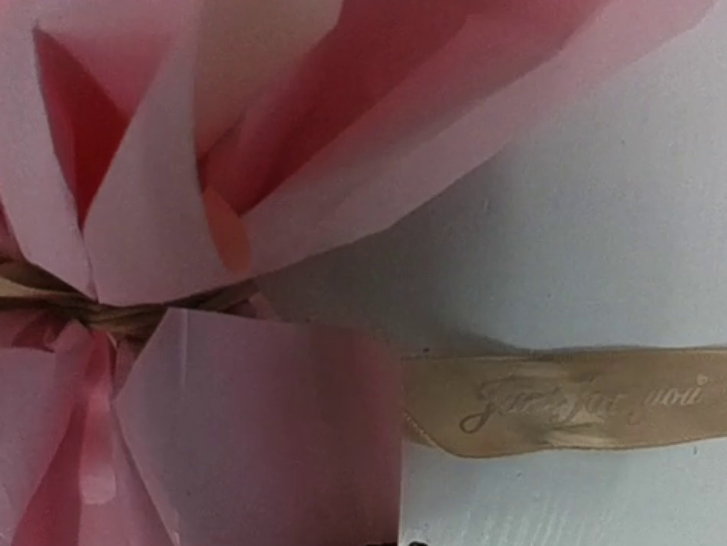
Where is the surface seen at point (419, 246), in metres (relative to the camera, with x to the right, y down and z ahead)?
(0.013, -0.006, 0.125)

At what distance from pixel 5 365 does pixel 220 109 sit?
0.219 feet

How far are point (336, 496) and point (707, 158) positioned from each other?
0.123m

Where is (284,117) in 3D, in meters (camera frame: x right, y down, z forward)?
(-0.017, -0.033, 0.109)

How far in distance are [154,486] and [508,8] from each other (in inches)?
4.75

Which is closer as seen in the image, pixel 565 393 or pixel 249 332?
pixel 249 332

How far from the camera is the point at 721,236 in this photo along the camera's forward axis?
0.391 ft

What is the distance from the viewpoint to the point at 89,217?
0.274ft

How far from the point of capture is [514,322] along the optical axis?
0.409 feet

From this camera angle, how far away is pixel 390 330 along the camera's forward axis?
0.127 m

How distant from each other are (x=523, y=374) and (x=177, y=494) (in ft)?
0.283

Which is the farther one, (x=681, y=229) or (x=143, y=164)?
(x=681, y=229)

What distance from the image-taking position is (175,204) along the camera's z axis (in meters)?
0.096

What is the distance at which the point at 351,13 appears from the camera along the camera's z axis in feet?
0.361

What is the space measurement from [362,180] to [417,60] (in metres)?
0.029

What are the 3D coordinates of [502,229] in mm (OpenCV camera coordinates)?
(33, -11, 123)

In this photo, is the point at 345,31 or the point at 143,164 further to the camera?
the point at 345,31

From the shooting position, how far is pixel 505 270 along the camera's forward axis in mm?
124

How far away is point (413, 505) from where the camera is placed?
129 millimetres

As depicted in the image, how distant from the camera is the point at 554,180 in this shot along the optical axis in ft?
0.400
